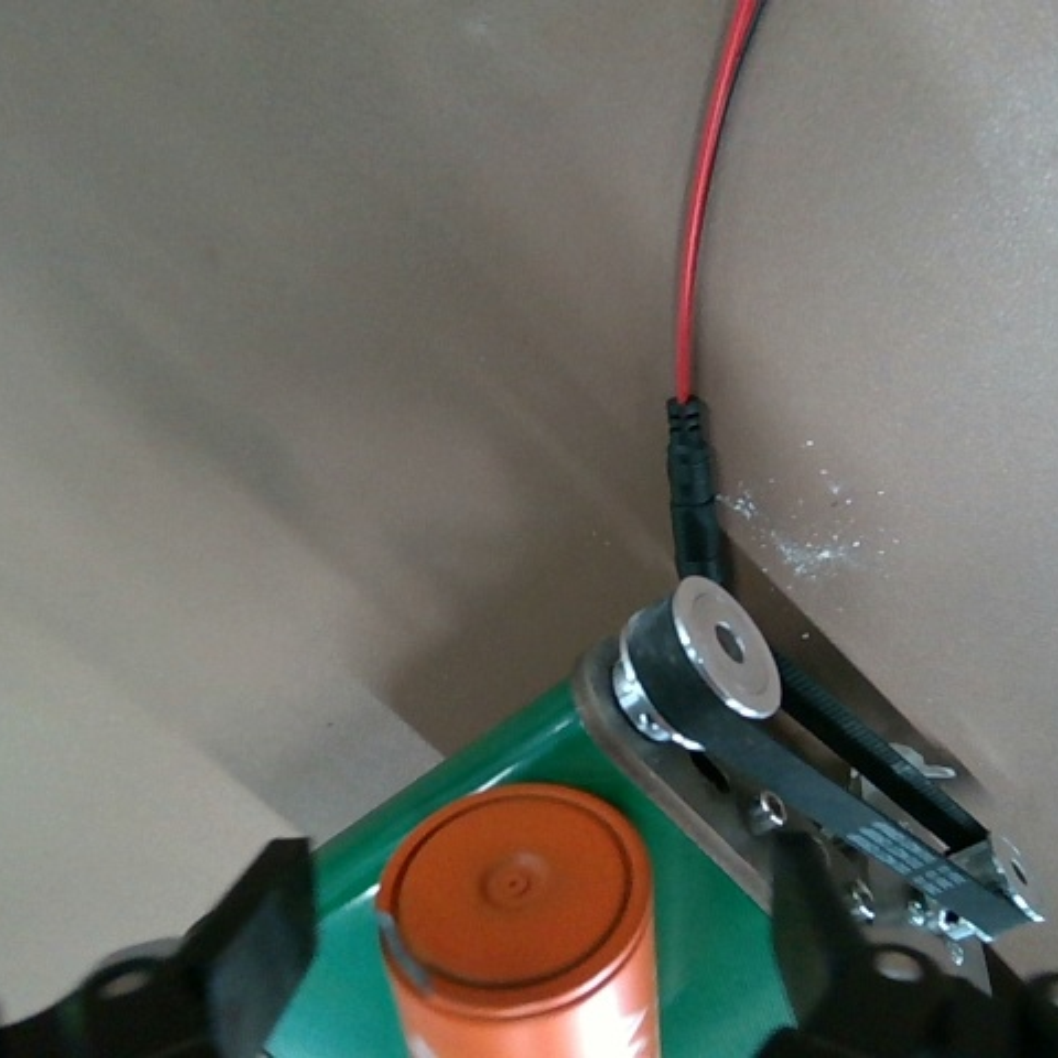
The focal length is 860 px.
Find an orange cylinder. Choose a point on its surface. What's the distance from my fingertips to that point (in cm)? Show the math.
Where the fingertips would meet: at (546, 861), depth ≈ 16.4 cm
Orange cylinder: at (523, 911), depth ≈ 15.1 cm
Forward = object depth - fingertip depth = 15.1 - 16.4 = -1.3 cm
Right of the fingertips ≈ -0.3 cm
Down from the fingertips ≈ 0.4 cm
Distance = √(forward² + right² + down²) = √((-1.3)² + (-0.3)² + 0.4²) = 1.4 cm
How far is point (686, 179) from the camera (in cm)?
17.1
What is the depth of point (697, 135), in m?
0.167
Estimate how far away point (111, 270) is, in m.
0.208
